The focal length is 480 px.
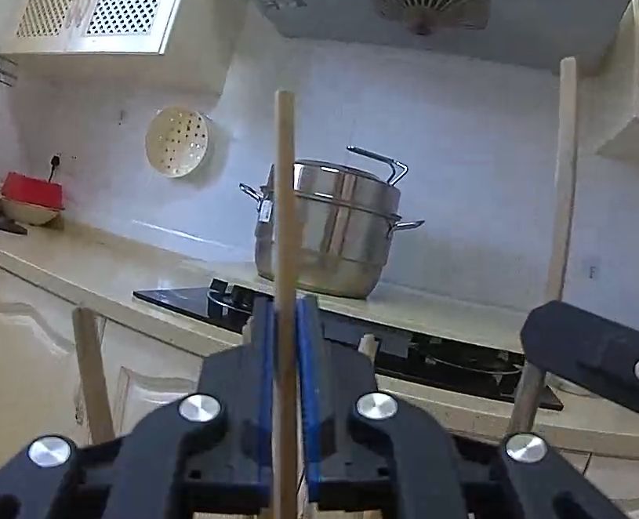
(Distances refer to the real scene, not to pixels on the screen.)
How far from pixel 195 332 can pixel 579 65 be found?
1072 mm

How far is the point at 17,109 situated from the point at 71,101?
0.214 meters

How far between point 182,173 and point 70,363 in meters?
0.690

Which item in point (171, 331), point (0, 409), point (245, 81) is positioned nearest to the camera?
point (171, 331)

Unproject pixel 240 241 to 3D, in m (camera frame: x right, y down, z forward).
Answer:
(-0.217, -0.047, 1.317)

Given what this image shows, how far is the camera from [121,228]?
1.424m

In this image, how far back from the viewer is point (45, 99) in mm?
1535

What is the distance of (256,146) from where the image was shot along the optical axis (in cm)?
131.3

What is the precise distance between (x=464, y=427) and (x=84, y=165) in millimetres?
1417

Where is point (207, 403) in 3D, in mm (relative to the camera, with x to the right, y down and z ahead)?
(-19, 26, 81)

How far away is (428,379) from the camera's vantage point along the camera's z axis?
72.6cm

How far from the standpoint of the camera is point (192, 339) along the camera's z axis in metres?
0.707

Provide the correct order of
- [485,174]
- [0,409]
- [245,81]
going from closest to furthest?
1. [0,409]
2. [485,174]
3. [245,81]

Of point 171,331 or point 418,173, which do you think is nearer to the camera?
point 171,331

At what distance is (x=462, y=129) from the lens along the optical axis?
3.829 ft

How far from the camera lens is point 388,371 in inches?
28.83

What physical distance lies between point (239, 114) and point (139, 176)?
1.238 ft

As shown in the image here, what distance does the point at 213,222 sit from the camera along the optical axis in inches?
52.69

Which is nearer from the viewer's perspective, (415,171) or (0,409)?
(0,409)

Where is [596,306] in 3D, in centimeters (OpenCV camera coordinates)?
(69.3, 13.8, 106.7)

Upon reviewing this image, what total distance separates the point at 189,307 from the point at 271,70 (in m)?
0.805

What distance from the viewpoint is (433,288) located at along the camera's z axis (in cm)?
118.6
